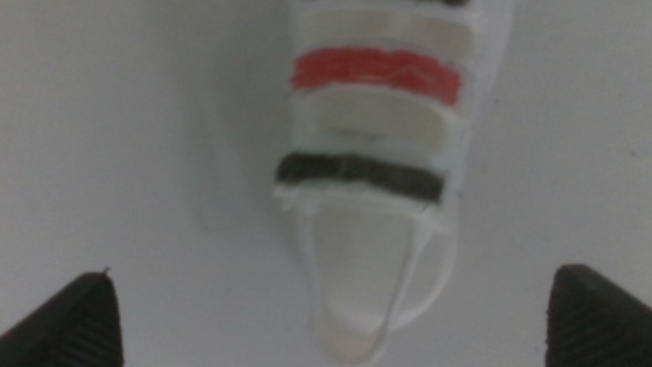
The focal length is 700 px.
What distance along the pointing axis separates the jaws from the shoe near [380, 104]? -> That'd be 0.051 meters.
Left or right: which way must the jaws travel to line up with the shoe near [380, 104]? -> Right, no doubt.
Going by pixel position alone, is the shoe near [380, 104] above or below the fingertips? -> In the image, the shoe near [380, 104] is above the fingertips.
